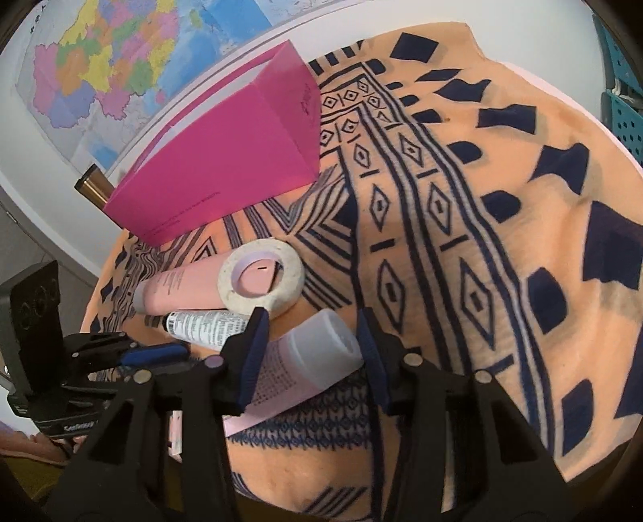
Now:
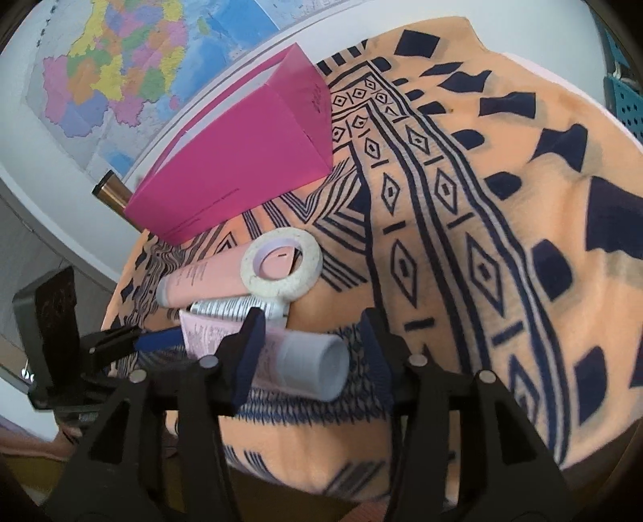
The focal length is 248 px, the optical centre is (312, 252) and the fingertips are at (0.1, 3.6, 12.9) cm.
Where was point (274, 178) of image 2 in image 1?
[256, 182]
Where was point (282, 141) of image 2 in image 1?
[266, 145]
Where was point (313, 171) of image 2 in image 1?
[297, 177]
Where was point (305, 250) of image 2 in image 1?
[286, 265]
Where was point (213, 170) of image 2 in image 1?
[194, 171]
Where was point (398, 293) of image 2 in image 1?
[383, 318]
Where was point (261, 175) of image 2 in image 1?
[243, 179]
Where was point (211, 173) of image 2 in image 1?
[191, 174]
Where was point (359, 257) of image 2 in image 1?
[343, 277]
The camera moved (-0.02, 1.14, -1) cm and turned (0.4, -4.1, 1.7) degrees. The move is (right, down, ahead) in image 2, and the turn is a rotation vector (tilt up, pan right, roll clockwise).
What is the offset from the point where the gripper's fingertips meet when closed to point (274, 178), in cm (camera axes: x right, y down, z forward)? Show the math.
In image 1: (256, 182)
Lens distortion: small
Corrected for the turn = (256, 182) rotated by (-0.4, 4.1, -1.7) degrees = (272, 186)
Parallax in y = 186 - 178 = 8 px, too small to triangulate
Estimated depth: about 23.5 cm
Right of the camera: about -3.7 cm
Down from the camera: about -7.3 cm
From the fingertips = (right, down, depth) - fingertips = (-3.7, -7.3, 23.5) - (0.1, 3.6, 12.9) = (-3.8, -10.9, 10.6) cm
Would closing now pinch that exact spot? no
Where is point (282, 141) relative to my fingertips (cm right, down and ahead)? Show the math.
In image 1: (266, 145)
Lens distortion: small
Corrected for the turn = (266, 145) rotated by (-0.4, 4.1, -1.7) degrees = (281, 149)
Parallax in y = 149 - 141 = 8 px, too small to triangulate
Estimated depth: about 19.9 cm
Right of the camera: about -2.5 cm
Down from the camera: about -9.6 cm
From the fingertips = (right, down, depth) - fingertips = (-2.5, -9.6, 19.9) - (0.1, 3.6, 12.9) = (-2.6, -13.2, 7.0) cm
Would closing now pinch that exact spot? no
